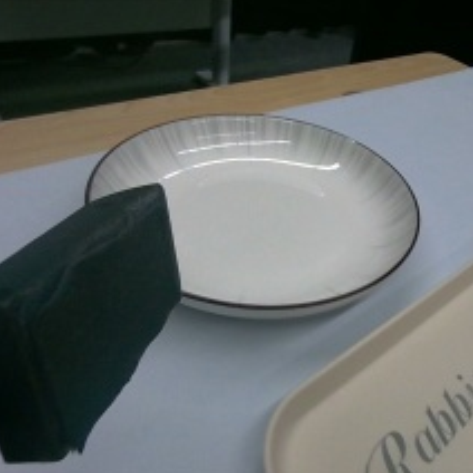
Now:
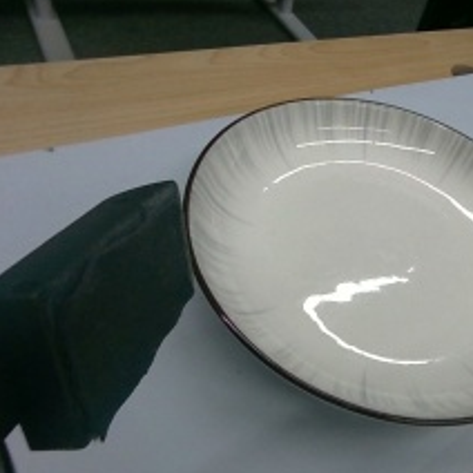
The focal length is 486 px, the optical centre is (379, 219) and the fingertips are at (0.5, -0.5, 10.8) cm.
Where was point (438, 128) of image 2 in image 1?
[308, 128]
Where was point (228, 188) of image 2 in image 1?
[128, 185]
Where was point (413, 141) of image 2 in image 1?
[289, 140]
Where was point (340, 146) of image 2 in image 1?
[226, 148]
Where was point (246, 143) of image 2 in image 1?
[142, 152]
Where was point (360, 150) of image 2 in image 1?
[244, 150]
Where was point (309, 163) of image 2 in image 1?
[199, 163]
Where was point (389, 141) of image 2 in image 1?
[269, 142]
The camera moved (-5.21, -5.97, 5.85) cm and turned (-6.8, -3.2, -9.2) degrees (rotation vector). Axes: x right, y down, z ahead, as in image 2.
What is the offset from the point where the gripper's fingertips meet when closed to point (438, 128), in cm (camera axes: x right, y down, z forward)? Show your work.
In image 1: (308, 128)
Lens distortion: small
With the camera's turn undone = (308, 128) rotated by (6.8, 3.2, 9.2) degrees = (354, 59)
Parallax in x = 354 − 438 = -84 px
Pixels from centre = 354 − 379 = -25 px
Depth = (focal length × move right − pixels from centre × move ahead) / parallax = (486 × (-5.21) − (-25) × 5.85) / (-84) = (-2532.06 − (-146.25)) / (-84) = -2385.81 / (-84) = 28.4 cm
Right of the camera = (x − centre x) × depth / focal length = (438 − 379) × 28.4 / 486 = 3.4 cm
Down from the camera = (y − centre y) × depth / focal length = (128 − 219) × 28.4 / 486 = -5.3 cm
From the fingertips = (right, down, depth) − fingertips = (3.4, -5.3, 28.4) − (0.5, -0.5, 10.8) = (2.9, -4.8, 17.6) cm
Is that point where the fingertips would close? no
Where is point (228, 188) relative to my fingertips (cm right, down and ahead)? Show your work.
In image 1: (128, 185)
Lens distortion: small
With the camera's turn undone = (128, 185) rotated by (6.8, 3.2, 9.2) degrees = (170, 91)
Parallax in y = 91 − 188 = -97 px
Pixels from centre = 91 − 219 = -128 px
Depth = (focal length × move down − pixels from centre × move ahead) / parallax = (486 × (-5.97) − (-128) × 5.85) / (-97) = (-2901.42 − (-748.8)) / (-97) = -2152.62 / (-97) = 22.2 cm
Right of the camera = (x − centre x) × depth / focal length = (228 − 379) × 22.2 / 486 = -6.9 cm
Down from the camera = (y − centre y) × depth / focal length = (188 − 219) × 22.2 / 486 = -1.4 cm
From the fingertips = (right, down, depth) − fingertips = (-6.9, -1.4, 22.2) − (0.5, -0.5, 10.8) = (-7.4, -0.9, 11.4) cm
Is that point where the fingertips would close? no
